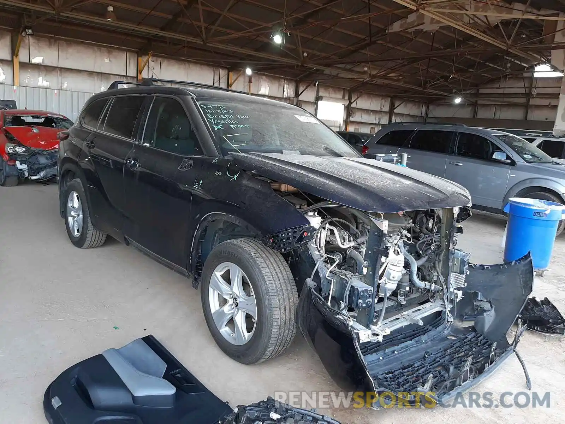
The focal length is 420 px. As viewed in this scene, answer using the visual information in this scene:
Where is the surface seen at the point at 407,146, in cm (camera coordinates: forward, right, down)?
(841, 251, -132)

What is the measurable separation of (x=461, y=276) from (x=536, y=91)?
2406 centimetres

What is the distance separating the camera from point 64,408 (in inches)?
77.9

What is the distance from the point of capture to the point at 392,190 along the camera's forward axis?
233 cm

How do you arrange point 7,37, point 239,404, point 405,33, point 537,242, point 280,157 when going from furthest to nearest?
point 405,33 > point 7,37 > point 537,242 > point 280,157 > point 239,404

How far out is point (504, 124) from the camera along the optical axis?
2361 centimetres

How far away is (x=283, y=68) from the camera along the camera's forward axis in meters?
18.1

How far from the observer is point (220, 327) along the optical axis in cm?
276

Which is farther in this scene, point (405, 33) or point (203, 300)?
point (405, 33)

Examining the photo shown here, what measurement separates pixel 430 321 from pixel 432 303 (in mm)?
120

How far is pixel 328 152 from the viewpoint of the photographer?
11.3ft

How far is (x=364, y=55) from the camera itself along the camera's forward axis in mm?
17641

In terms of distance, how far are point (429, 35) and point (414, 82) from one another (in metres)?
5.72

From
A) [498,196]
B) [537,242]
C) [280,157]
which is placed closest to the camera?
[280,157]

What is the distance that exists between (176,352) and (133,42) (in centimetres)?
1454

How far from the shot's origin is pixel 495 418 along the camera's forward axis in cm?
240

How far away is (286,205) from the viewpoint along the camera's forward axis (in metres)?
2.37

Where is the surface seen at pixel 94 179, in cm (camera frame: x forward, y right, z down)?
(396, -178, -31)

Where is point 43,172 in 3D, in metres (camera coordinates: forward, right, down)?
(8.14, -4.65, -0.77)

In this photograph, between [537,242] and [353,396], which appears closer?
[353,396]

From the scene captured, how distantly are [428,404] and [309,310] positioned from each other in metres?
0.75

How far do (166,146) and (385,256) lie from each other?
1.91m

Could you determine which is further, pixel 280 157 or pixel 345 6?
pixel 345 6
